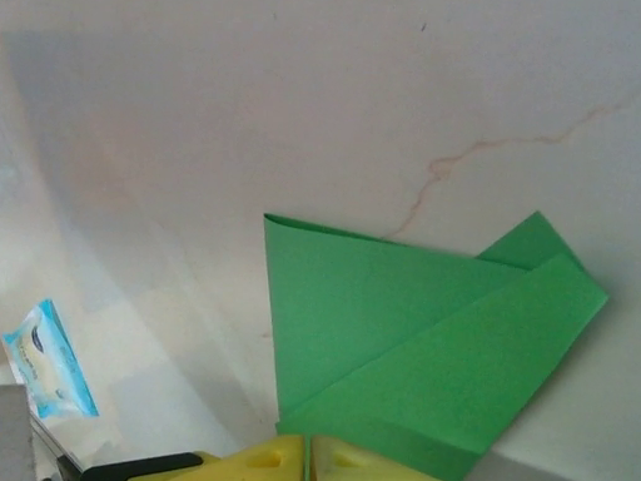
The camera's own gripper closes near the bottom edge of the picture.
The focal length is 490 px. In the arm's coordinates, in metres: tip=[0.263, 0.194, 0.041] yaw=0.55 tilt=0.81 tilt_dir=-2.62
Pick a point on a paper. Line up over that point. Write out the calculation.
Paper: pixel (412, 351)
Where the gripper would land: (406, 388)
Offset right in the picture ≈ 0.000 m
Offset up in the picture ≈ 0.010 m
Picture right, in the arm's axes = (cos(yaw), sin(yaw)) = (cos(0.55), sin(0.55)) = (0.853, 0.523)
Picture up, in the arm's axes = (-sin(yaw), cos(yaw)) = (-0.523, 0.853)
Move = offset right × picture right + offset up × picture up = 0.000 × (0.853, 0.523) + 0.010 × (-0.523, 0.853) = (-0.005, 0.009) m
Target = tip + move = (0.263, 0.194) + (-0.005, 0.009) = (0.258, 0.203) m
Length of the move = √((-0.005)² + 0.009²) = 0.010 m
Lined up before the move (within 0.02 m)? 0.010 < 0.02, so yes
